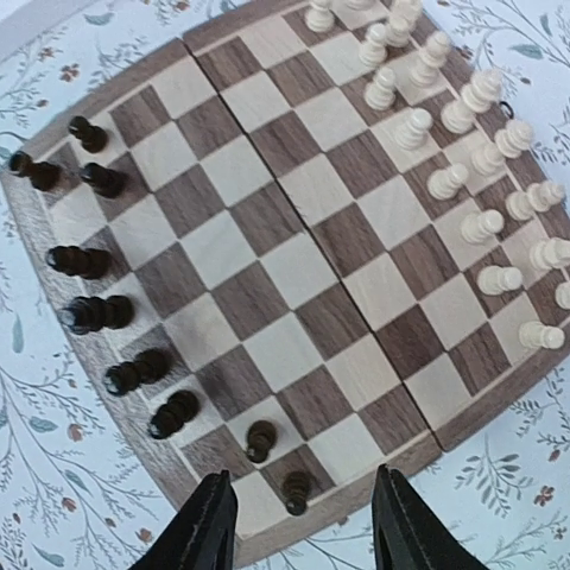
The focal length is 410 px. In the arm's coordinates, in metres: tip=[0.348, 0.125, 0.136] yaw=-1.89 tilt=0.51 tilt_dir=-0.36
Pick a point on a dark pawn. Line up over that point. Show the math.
Dark pawn: at (179, 410)
Where the gripper would land: (295, 400)
Error right in the picture ~ -0.053 m
Error up in the picture ~ 0.000 m
Picture right, in the arm's axes = (cos(yaw), sin(yaw)) = (cos(-1.89), sin(-1.89)) = (-0.314, -0.949)
Picture up, in the arm's axes = (-sin(yaw), cos(yaw)) = (0.949, -0.314)
Move = error right * picture right + error up * picture up = -0.053 * (-0.314, -0.949) + 0.000 * (0.949, -0.314) = (0.017, 0.050) m
New position = tip + move = (0.348, 0.125) + (0.017, 0.050) = (0.365, 0.175) m
Distance to move = sqrt(0.017**2 + 0.050**2) = 0.053 m
Lined up to begin with (within 0.02 m)? 0.053 >= 0.02, so no
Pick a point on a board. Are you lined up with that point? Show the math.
Board: at (287, 255)
Where the gripper would land: (295, 400)
Error right in the picture ~ -0.002 m
Error up in the picture ~ 0.072 m
Picture right, in the arm's axes = (cos(yaw), sin(yaw)) = (cos(-1.89), sin(-1.89)) = (-0.314, -0.949)
Picture up, in the arm's axes = (-sin(yaw), cos(yaw)) = (0.949, -0.314)
Move = error right * picture right + error up * picture up = -0.002 * (-0.314, -0.949) + 0.072 * (0.949, -0.314) = (0.069, -0.021) m
New position = tip + move = (0.348, 0.125) + (0.069, -0.021) = (0.417, 0.104) m
Distance to move = sqrt(0.069**2 + (-0.021)**2) = 0.072 m
Lined up (within 0.02 m)? 0.072 >= 0.02, so no
